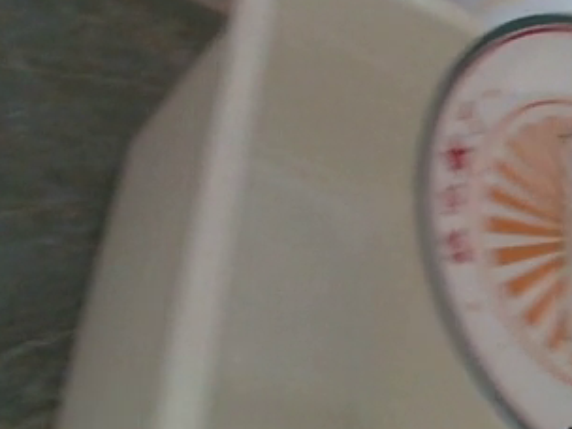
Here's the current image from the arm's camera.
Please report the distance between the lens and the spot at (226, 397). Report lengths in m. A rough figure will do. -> 0.43
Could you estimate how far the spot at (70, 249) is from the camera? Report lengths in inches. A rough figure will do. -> 16
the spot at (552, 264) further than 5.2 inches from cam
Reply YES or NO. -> YES
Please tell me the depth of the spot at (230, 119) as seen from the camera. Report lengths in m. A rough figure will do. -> 0.28
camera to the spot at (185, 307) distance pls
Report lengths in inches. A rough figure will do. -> 9
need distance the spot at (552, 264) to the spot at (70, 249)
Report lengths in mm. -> 264
